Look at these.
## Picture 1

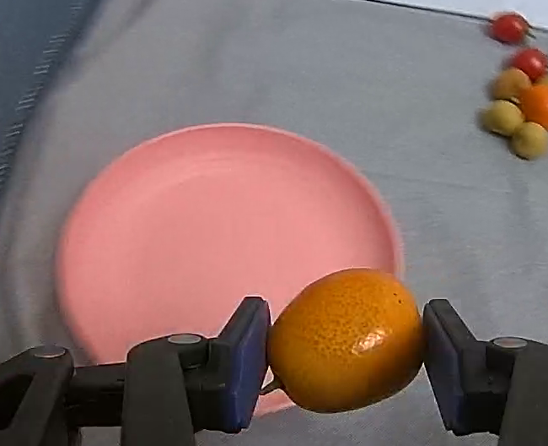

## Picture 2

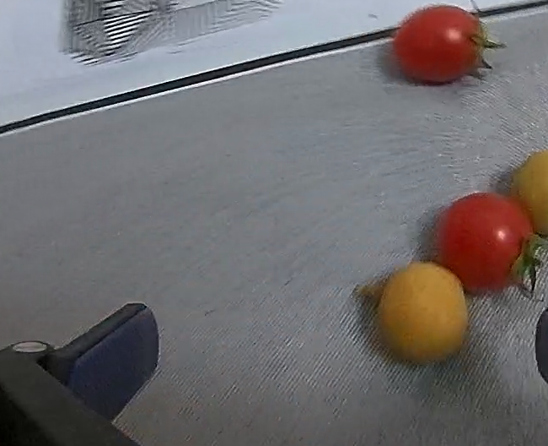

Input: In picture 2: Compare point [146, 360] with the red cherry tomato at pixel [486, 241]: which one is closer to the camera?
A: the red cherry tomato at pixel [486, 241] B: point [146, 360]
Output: B
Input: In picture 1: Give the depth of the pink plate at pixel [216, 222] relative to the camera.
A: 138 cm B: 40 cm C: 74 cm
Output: B
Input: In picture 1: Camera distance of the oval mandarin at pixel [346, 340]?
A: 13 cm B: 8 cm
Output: A
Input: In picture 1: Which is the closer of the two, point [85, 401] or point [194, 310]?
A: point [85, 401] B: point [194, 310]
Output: A
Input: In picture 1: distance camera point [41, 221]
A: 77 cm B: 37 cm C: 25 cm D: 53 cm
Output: B
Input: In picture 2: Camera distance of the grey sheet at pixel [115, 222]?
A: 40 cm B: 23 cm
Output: B
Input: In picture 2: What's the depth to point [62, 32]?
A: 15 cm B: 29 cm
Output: B
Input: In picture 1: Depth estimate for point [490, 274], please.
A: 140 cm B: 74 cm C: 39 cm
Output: C
